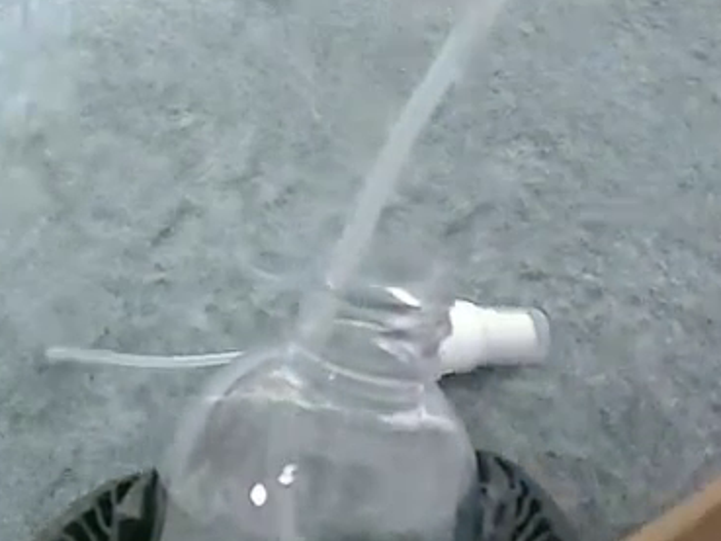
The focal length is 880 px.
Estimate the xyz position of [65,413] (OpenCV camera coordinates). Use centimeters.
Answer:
(-7.7, 3.7, 22.9)

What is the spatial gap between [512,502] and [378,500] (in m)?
0.025

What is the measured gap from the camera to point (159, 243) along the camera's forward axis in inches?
10.49

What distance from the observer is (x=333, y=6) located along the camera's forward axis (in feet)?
1.147

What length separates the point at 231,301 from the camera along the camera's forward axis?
261 millimetres

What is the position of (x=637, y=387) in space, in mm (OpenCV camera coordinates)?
(89, 38, 283)

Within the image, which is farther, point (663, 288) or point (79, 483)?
point (663, 288)

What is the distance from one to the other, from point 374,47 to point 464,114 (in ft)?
0.143

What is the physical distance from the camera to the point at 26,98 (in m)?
0.284

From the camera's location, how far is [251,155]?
295 mm

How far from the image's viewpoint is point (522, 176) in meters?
0.325

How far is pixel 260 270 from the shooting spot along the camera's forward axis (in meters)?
0.270

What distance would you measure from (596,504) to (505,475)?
0.484 feet

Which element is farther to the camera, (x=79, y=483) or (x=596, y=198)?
(x=596, y=198)

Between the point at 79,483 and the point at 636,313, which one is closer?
the point at 79,483

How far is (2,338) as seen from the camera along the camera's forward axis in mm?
236

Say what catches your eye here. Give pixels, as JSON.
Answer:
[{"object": "clear bottle", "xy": [307, 522]}]

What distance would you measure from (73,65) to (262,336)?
118mm
